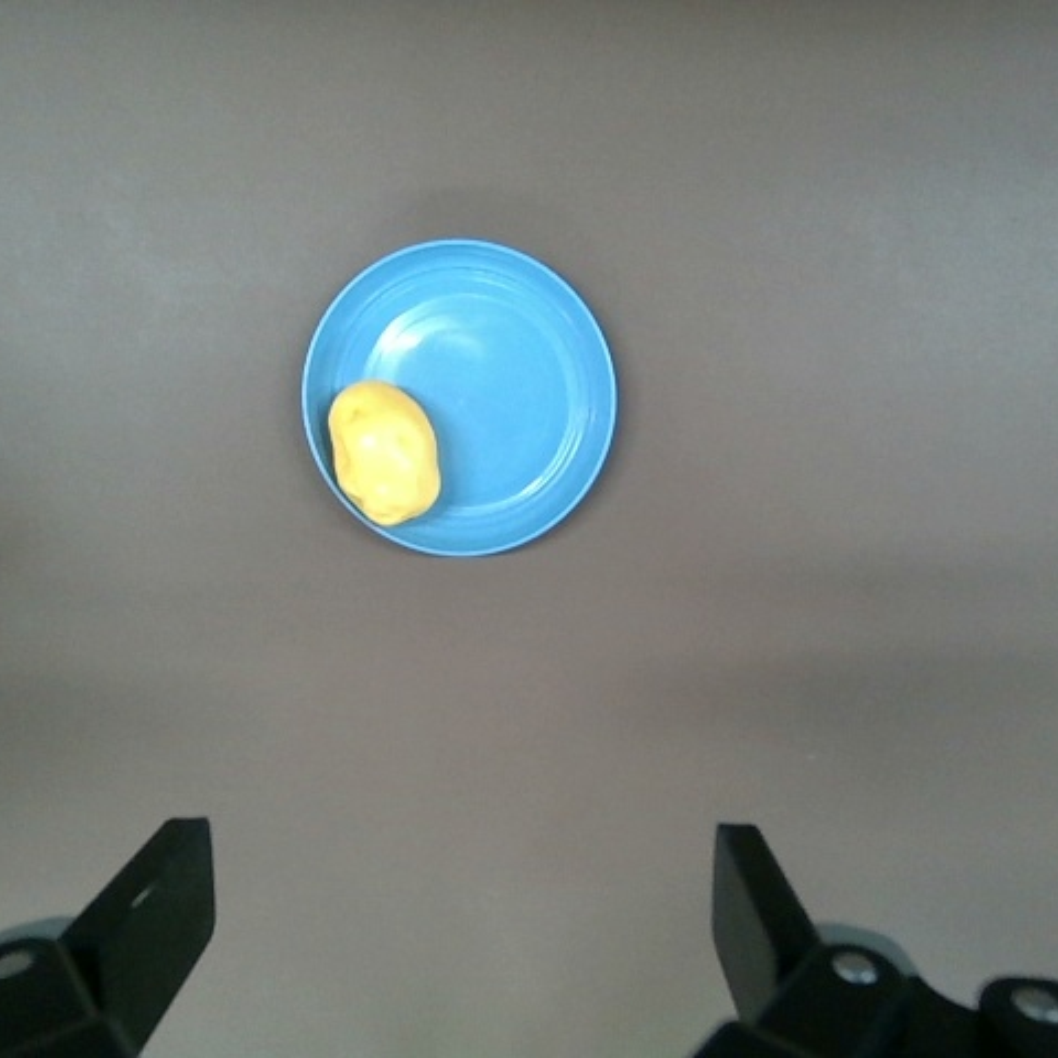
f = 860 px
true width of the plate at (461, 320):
7.9 in
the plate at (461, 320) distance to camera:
21.7 in
